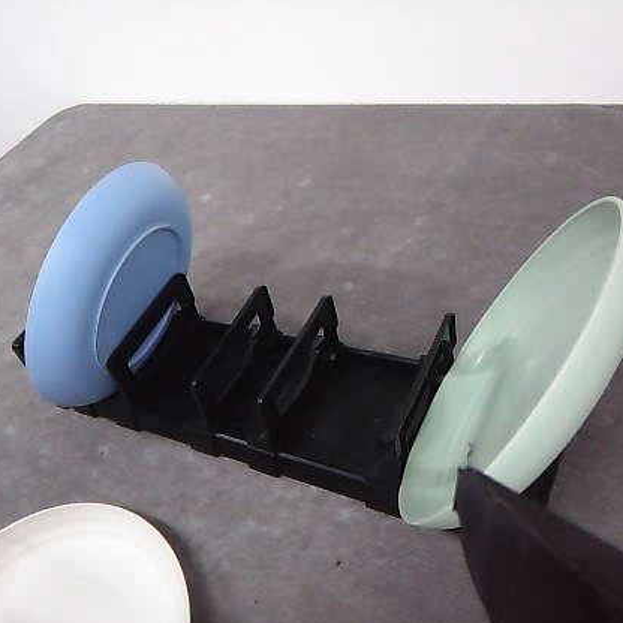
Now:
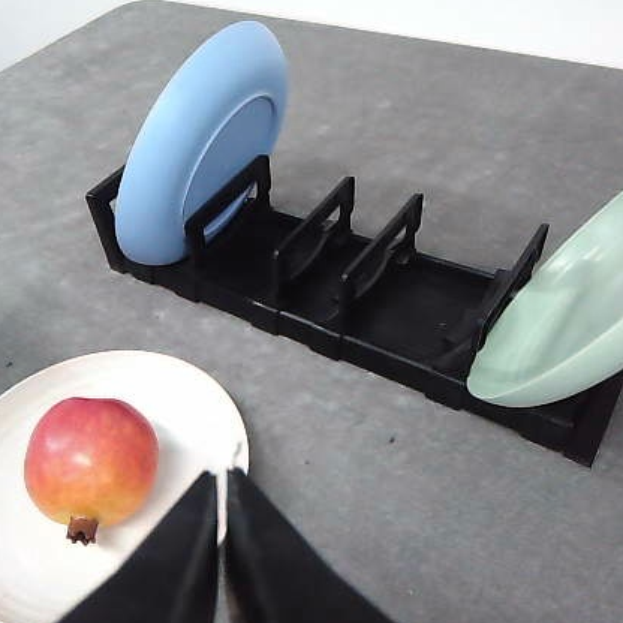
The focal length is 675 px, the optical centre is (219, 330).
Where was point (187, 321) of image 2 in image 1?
[131, 453]
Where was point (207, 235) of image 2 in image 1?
[133, 366]
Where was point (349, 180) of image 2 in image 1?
[261, 289]
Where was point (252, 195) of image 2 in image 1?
[178, 310]
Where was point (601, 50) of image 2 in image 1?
[508, 89]
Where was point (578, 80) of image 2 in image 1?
[490, 124]
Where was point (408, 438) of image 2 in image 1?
[354, 557]
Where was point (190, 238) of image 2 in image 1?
[115, 374]
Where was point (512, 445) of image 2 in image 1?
[458, 551]
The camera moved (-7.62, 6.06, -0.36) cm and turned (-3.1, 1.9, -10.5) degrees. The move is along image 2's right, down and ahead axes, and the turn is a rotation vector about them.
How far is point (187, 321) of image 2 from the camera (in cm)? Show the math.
In image 1: (131, 453)
Lens distortion: small
With the camera's turn undone = (131, 453) rotated by (3.1, -1.9, 10.5) degrees = (91, 396)
Parallax in x = 91 − 187 = -96 px
Pixels from centre = 91 − 219 = -128 px
Depth = (focal length × move right − pixels from centre × move ahead) / parallax = (675 × (-7.62) − (-128) × (-0.36)) / (-96) = (-5143.5 − 46.08) / (-96) = -5189.58 / (-96) = 54.1 cm
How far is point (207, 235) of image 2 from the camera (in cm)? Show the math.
In image 1: (133, 366)
Lens distortion: small
With the camera's turn undone = (133, 366) rotated by (3.1, -1.9, 10.5) degrees = (109, 311)
Parallax in x = 109 − 207 = -98 px
Pixels from centre = 109 − 219 = -110 px
Depth = (focal length × move right − pixels from centre × move ahead) / parallax = (675 × (-7.62) − (-110) × (-0.36)) / (-98) = (-5143.5 − 39.6) / (-98) = -5183.1 / (-98) = 52.9 cm
